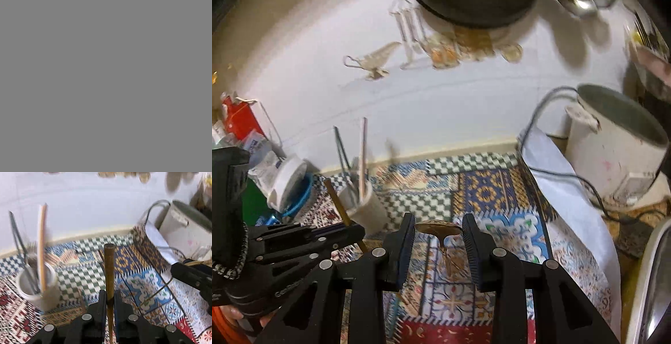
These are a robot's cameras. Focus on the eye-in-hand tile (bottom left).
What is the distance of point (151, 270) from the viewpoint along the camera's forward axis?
391mm

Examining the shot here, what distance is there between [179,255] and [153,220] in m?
0.197

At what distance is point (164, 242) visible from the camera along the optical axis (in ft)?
1.383

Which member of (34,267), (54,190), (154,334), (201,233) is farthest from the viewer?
(201,233)

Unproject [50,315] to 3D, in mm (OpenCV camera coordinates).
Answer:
(-135, 135, 248)

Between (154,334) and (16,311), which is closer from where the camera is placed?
(154,334)

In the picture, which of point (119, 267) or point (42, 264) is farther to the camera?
point (119, 267)

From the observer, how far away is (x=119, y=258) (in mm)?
409

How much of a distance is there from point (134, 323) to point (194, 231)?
39.6cm

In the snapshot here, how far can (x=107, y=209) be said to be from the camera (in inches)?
14.84

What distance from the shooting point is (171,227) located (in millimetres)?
399

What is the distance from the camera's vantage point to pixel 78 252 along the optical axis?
39.3cm

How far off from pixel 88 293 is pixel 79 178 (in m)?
0.301

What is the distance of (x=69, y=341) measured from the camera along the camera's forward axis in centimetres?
5.6

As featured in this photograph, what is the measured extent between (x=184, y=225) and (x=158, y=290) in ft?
0.774

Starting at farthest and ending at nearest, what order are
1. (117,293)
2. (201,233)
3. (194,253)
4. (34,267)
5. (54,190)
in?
(194,253), (201,233), (54,190), (34,267), (117,293)

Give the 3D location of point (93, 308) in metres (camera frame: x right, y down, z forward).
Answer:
(-0.010, 0.041, 0.093)

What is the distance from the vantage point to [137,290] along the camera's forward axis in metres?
0.329

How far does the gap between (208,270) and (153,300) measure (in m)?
0.225

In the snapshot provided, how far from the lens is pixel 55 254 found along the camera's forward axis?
1.187ft

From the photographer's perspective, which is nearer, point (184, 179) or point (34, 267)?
point (34, 267)

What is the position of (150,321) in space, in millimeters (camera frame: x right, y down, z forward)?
(115, 164, 271)

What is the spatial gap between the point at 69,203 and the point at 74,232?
4.25 inches
